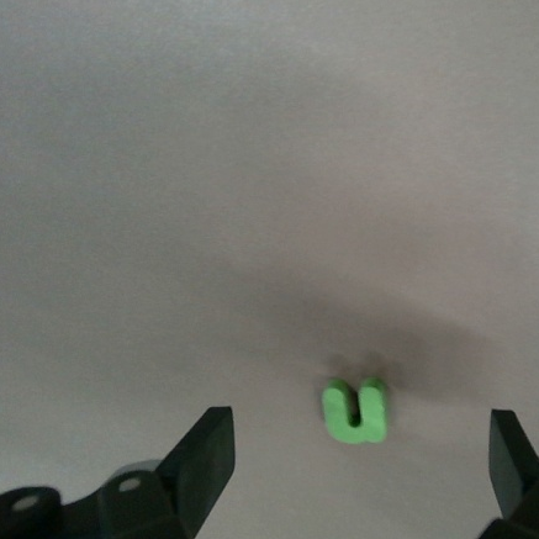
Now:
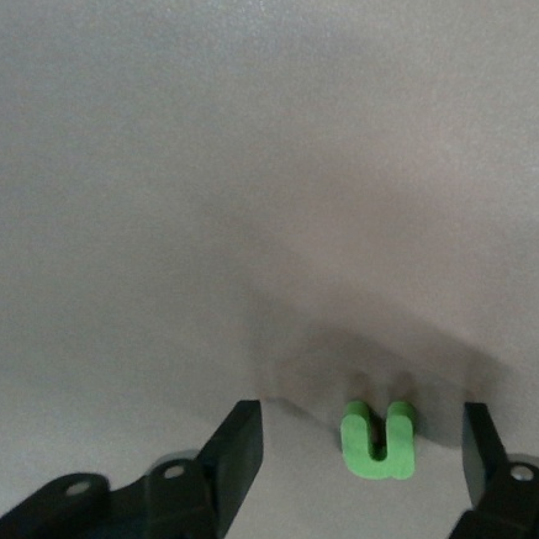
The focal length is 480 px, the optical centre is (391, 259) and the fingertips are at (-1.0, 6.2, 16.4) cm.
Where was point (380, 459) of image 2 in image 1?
[357, 426]
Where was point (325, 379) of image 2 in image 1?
[305, 357]
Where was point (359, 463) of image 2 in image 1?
[338, 430]
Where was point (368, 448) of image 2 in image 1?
[346, 417]
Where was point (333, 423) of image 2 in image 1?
[316, 394]
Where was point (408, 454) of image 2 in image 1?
[380, 421]
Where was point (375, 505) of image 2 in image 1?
[352, 464]
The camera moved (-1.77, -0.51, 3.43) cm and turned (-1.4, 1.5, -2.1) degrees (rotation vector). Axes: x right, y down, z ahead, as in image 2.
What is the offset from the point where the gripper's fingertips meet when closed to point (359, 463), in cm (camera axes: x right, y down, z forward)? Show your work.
Match in image 1: (338, 430)
Lens distortion: small
Without the rotation = (338, 430) rotated by (1.4, -1.5, 2.1) degrees = (320, 415)
Shift in y = 415 - 463 = -48 px
Pixels from centre = 415 - 259 = 156 px
Depth = (focal length * move down - pixels from centre * move ahead) / shift = (480 * (-0.51) - 156 * 3.43) / (-48) = (-244.8 - 535.08) / (-48) = -779.88 / (-48) = 16.2 cm
Right of the camera = (x - centre x) * depth / focal length = (359 - 391) * 16.2 / 480 = -1.1 cm
Down from the camera = (y - centre y) * depth / focal length = (463 - 259) * 16.2 / 480 = 6.9 cm
Offset = (right, down, depth) - fingertips = (-1.1, 6.9, 16.2) - (-1.0, 6.2, 16.4) = (-0.1, 0.7, -0.2) cm
Between the fingers? yes
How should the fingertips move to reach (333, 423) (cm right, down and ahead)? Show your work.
Match in image 1: (316, 394)
Lens distortion: small
Without the rotation = (316, 394) rotated by (1.4, -1.5, 2.1) degrees = (299, 379)
Shift in y = 379 - 423 = -44 px
Pixels from centre = 379 - 259 = 120 px
Depth = (focal length * move down - pixels from centre * move ahead) / shift = (480 * (-0.51) - 120 * 3.43) / (-44) = (-244.8 - 411.6) / (-44) = -656.4 / (-44) = 14.9 cm
Right of the camera = (x - centre x) * depth / focal length = (333 - 391) * 14.9 / 480 = -1.8 cm
Down from the camera = (y - centre y) * depth / focal length = (423 - 259) * 14.9 / 480 = 5.1 cm
Offset = (right, down, depth) - fingertips = (-1.8, 5.1, 14.9) - (-1.0, 6.2, 16.4) = (-0.8, -1.1, -1.5) cm
Between the fingers? maybe
